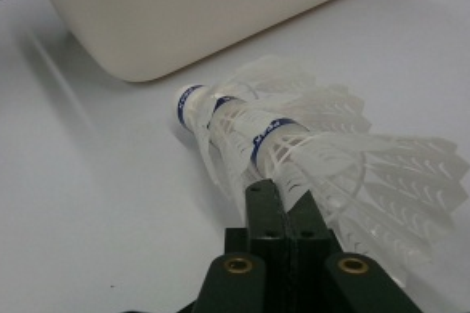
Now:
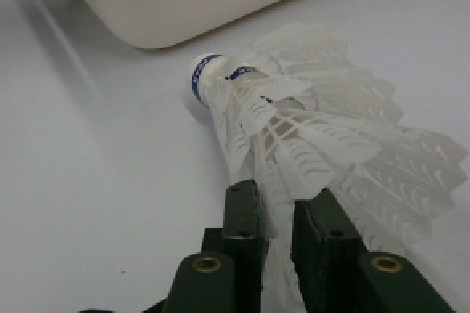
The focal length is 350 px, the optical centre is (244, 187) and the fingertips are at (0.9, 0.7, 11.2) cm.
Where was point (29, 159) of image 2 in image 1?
[27, 186]
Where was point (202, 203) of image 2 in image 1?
[191, 221]
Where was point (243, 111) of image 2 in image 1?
[229, 132]
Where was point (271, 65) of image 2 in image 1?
[250, 94]
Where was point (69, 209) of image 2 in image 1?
[65, 230]
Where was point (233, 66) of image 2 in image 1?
[215, 95]
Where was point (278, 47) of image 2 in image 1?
[255, 78]
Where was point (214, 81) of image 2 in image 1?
[198, 107]
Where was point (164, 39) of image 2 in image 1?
[150, 72]
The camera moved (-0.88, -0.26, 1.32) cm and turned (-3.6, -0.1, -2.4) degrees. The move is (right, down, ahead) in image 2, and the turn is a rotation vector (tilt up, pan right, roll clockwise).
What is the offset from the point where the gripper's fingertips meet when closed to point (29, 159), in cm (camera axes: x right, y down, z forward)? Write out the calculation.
Same point in image 1: (27, 186)
Lens distortion: small
With the camera's turn undone = (27, 186) rotated by (3.6, 0.1, 2.4) degrees = (28, 155)
Shift in y = 155 - 159 = -4 px, too small to triangulate
Estimated depth: about 17.3 cm
Right of the camera = (x - centre x) * depth / focal length = (29 - 244) * 17.3 / 350 = -10.6 cm
Down from the camera = (y - centre y) * depth / focal length = (159 - 187) * 17.3 / 350 = -1.4 cm
Offset = (right, down, depth) - fingertips = (-10.6, -1.4, 17.3) - (0.9, 0.7, 11.2) = (-11.5, -2.1, 6.1) cm
Between the fingers? no
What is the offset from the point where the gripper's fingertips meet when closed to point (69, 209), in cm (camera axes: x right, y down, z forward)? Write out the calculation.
Same point in image 1: (65, 230)
Lens distortion: small
With the camera's turn undone = (65, 230) rotated by (3.6, 0.1, 2.4) degrees = (65, 200)
Shift in y = 200 - 209 = -9 px, too small to triangulate
Estimated depth: about 15.2 cm
Right of the camera = (x - centre x) * depth / focal length = (69 - 244) * 15.2 / 350 = -7.6 cm
Down from the camera = (y - centre y) * depth / focal length = (209 - 187) * 15.2 / 350 = 1.0 cm
Offset = (right, down, depth) - fingertips = (-7.6, 1.0, 15.2) - (0.9, 0.7, 11.2) = (-8.5, 0.3, 4.0) cm
Between the fingers? no
